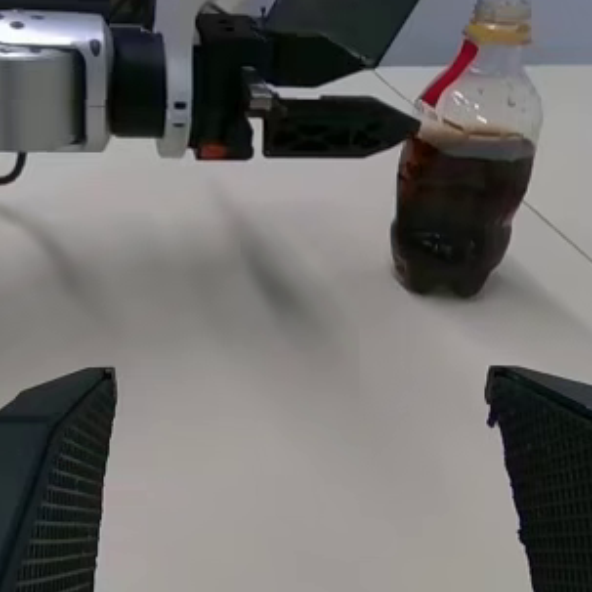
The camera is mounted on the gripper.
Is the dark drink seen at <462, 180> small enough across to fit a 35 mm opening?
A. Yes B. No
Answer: B. No
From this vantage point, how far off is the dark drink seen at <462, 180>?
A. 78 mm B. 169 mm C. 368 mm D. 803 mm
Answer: C. 368 mm
